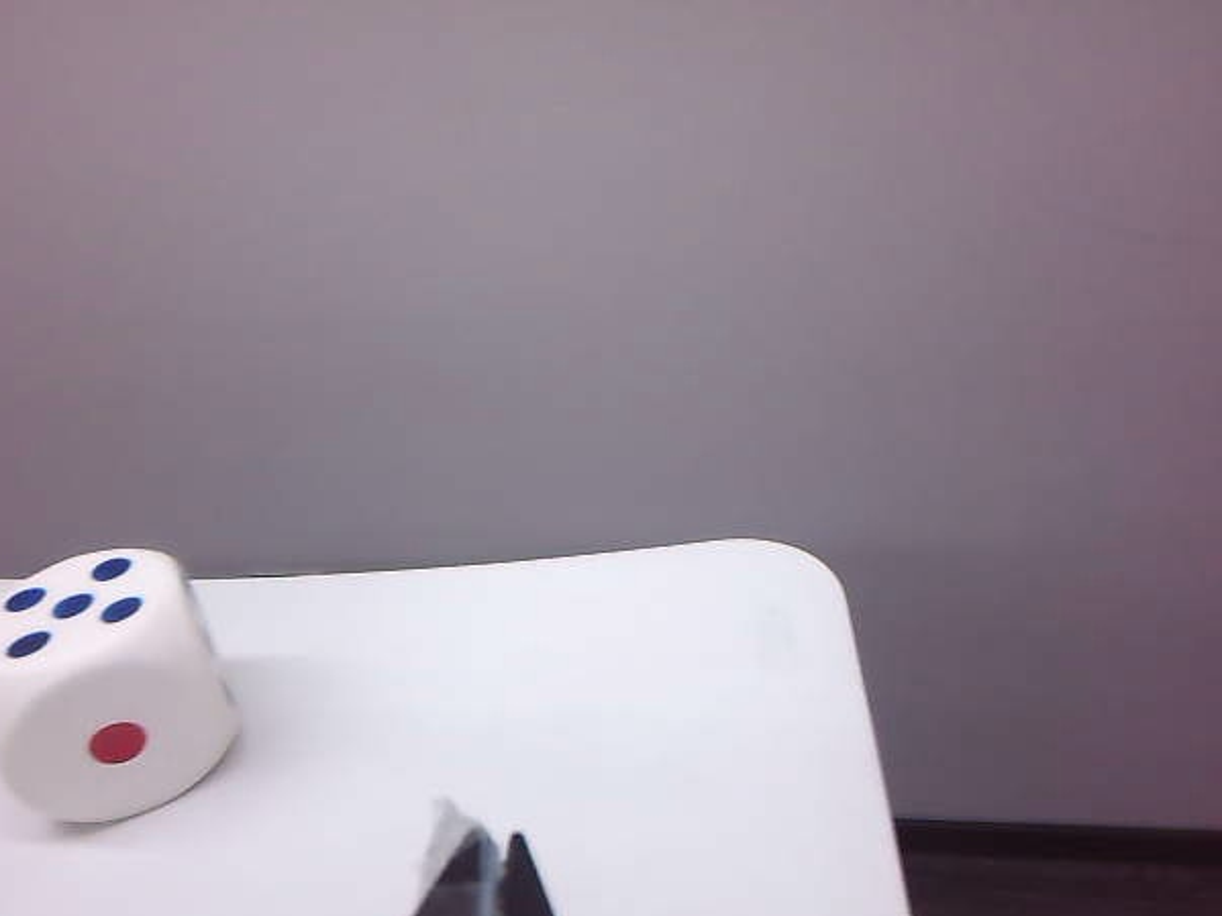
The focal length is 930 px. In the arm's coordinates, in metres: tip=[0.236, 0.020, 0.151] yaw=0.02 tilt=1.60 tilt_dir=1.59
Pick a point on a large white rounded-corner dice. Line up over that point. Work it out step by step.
Large white rounded-corner dice: pixel (103, 686)
Where the gripper would land: below the picture
Offset right in the picture ≈ -0.188 m
Offset up in the picture ≈ 0.197 m
Picture right, in the arm's axes = (cos(yaw), sin(yaw)) = (cos(0.02), sin(0.02)) = (1.000, 0.020)
Picture up, in the arm's axes = (-sin(yaw), cos(yaw)) = (-0.020, 1.000)
Move = offset right · picture right + offset up · picture up = -0.188 · (1.000, 0.020) + 0.197 · (-0.020, 1.000) = (-0.192, 0.193) m
Goal = tip + move = (0.236, 0.020) + (-0.192, 0.193) = (0.044, 0.213) m
Length of the move = √((-0.192)² + 0.193²) = 0.272 m
Lined up before moving (within 0.02 m)? 0.272 ≥ 0.02, so no
